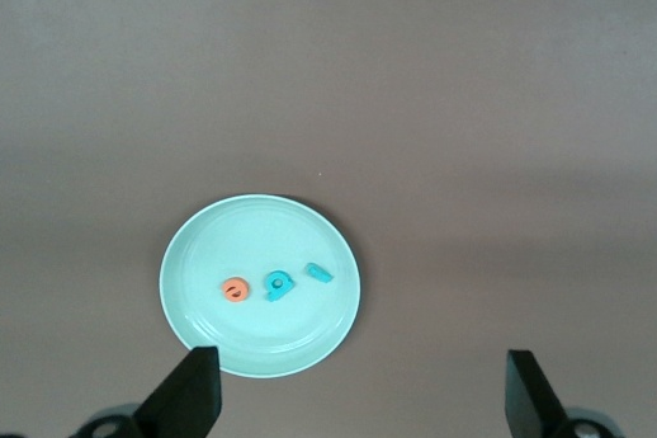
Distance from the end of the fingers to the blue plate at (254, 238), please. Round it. 37 centimeters
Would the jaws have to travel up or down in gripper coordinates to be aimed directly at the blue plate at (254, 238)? down
